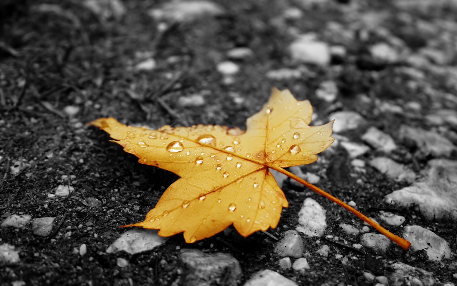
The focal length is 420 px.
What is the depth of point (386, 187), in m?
0.163
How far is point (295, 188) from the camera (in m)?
0.159
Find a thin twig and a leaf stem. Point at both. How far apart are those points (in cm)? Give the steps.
Thin twig: pixel (344, 245), depth: about 13.9 cm
Leaf stem: pixel (344, 205), depth: about 13.4 cm
Offset in the image plane: about 1.4 cm
Depth offset = 13.9 - 13.4 = 0.5 cm
Straight-line distance = sqrt(offset in the image plane^2 + depth offset^2) = sqrt(1.4^2 + 0.5^2) = 1.5 cm
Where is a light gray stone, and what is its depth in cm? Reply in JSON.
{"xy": [136, 241], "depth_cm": 13.2}
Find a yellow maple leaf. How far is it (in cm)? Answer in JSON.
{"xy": [226, 168], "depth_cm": 13.6}
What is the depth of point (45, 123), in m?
0.175
